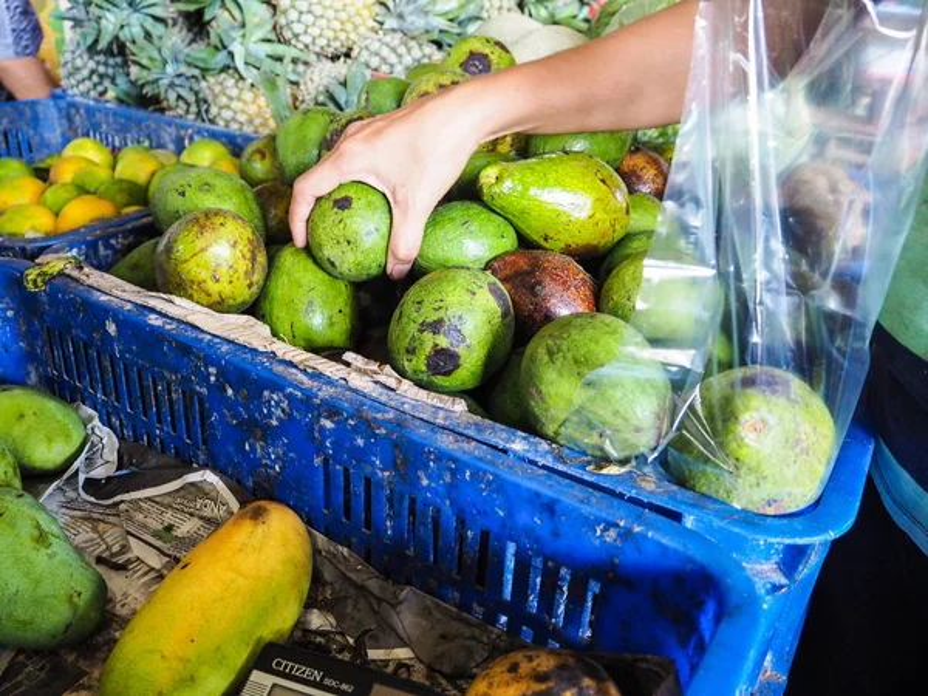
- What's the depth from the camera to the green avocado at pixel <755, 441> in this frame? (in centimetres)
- Somewhere near 69.6 cm.
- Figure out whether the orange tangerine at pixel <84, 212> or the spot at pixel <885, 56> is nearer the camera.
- Going with the spot at pixel <885, 56>.
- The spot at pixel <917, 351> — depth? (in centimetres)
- About 76.3 cm.
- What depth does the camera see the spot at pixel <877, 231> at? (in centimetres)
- 66.7 cm or so.
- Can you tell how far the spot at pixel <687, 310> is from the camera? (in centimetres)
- 69.8 cm.
